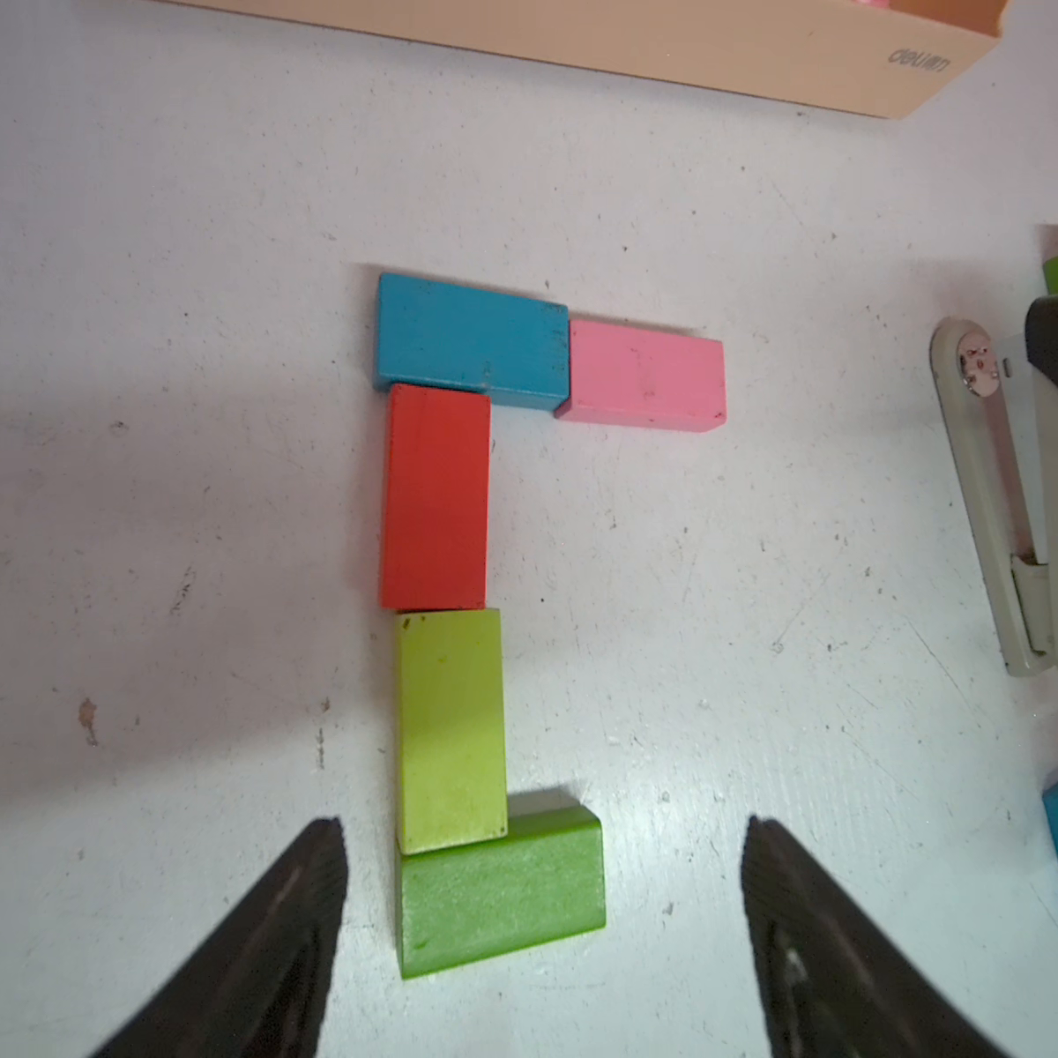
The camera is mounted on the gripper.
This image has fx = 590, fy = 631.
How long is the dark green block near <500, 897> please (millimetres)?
59 millimeters end to end.
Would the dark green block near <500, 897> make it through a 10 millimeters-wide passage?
No
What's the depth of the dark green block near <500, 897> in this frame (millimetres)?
Close to 164 millimeters.
